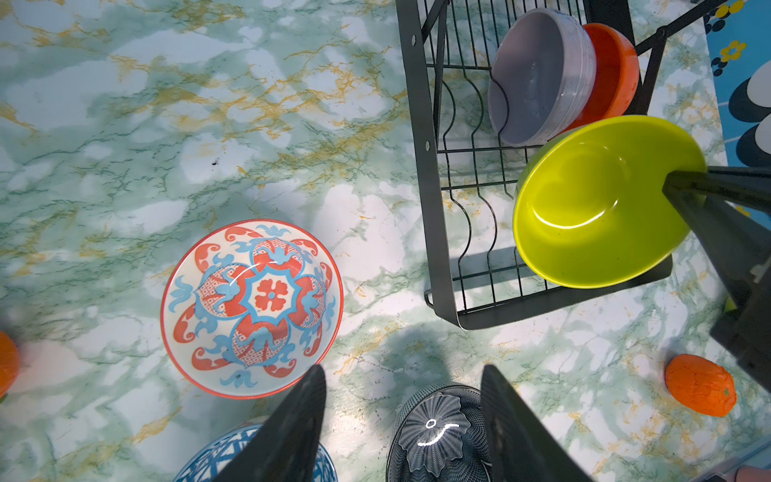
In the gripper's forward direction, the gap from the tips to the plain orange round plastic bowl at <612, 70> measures 23.2 cm.
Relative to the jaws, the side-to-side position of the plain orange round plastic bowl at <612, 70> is 20.7 cm to the right.
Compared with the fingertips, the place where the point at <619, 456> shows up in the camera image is lower.
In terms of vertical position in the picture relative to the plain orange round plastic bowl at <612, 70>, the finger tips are further down.
